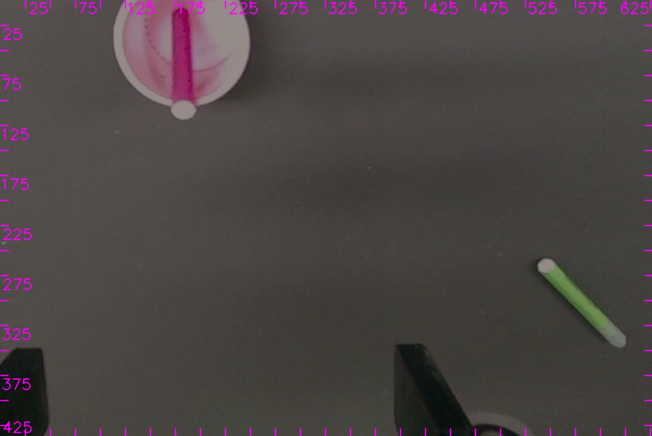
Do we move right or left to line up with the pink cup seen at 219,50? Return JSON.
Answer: {"value": "left"}
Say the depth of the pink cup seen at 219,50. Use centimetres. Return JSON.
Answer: {"value_cm": 49.5}
